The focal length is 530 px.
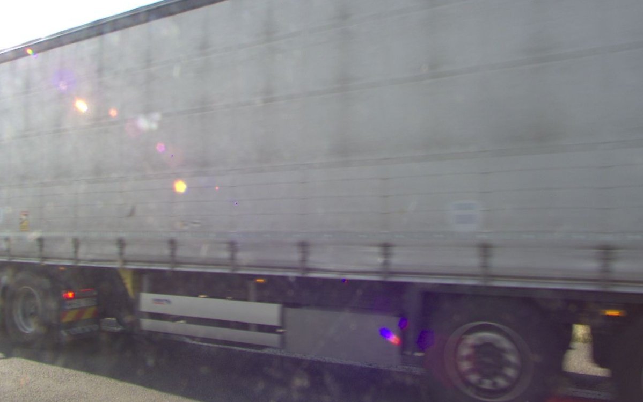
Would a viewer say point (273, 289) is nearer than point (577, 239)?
No

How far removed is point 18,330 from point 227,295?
427 cm

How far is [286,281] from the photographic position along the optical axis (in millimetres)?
4882

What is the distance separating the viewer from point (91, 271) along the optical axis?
771 cm

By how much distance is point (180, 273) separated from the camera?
5921mm

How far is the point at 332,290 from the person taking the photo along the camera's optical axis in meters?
4.88

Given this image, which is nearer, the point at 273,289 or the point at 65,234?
the point at 273,289

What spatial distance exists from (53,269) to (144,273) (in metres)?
3.04

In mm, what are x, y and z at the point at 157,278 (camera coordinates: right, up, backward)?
(-1980, -896, -6187)

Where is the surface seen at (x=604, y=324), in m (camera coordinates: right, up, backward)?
(2.09, -0.89, -4.07)

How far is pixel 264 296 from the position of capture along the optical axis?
18.2 ft

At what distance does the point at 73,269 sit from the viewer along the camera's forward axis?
7334mm

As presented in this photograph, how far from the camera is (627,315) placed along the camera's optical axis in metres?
3.91

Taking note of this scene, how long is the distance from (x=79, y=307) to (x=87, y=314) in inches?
9.1

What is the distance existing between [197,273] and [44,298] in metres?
2.67

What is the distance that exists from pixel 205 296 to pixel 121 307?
172cm

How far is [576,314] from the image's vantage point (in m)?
4.06

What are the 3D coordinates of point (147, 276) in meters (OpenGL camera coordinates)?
(-2.06, -0.86, -6.06)

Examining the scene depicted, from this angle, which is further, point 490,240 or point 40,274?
point 40,274

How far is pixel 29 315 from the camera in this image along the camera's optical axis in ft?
21.6

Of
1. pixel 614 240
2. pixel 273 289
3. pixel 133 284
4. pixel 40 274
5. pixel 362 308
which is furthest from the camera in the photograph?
pixel 40 274

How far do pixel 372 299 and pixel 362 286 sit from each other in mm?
150

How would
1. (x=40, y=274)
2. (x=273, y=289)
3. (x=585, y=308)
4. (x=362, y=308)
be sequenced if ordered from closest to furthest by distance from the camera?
(x=585, y=308) → (x=362, y=308) → (x=273, y=289) → (x=40, y=274)
